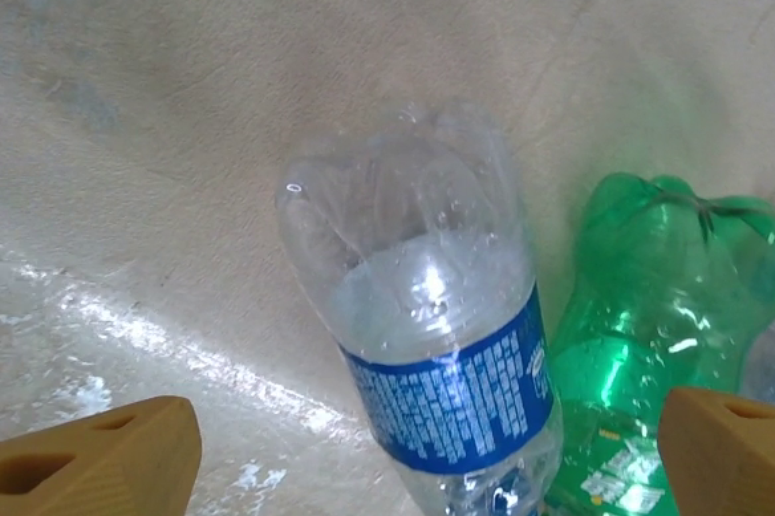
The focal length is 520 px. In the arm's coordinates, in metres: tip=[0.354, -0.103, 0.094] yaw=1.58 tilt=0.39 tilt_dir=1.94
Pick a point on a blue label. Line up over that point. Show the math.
Blue label: at (449, 414)
Spot straight below the gripper: (386, 350)
Offset right in the picture ~ 0.015 m
Offset up in the picture ~ -0.020 m
Picture right, in the arm's axes = (cos(yaw), sin(yaw)) = (cos(1.58), sin(1.58)) = (-0.009, 1.000)
Picture up, in the arm's axes = (-sin(yaw), cos(yaw)) = (-1.000, -0.009)
Move = offset right * picture right + offset up * picture up = 0.015 * (-0.009, 1.000) + (-0.020) * (-1.000, -0.009) = (0.020, 0.015) m
New position = tip + move = (0.354, -0.103) + (0.020, 0.015) = (0.374, -0.088) m
Distance to move = sqrt(0.020**2 + 0.015**2) = 0.025 m
Lined up before moving (within 0.02 m)? 0.025 >= 0.02, so no
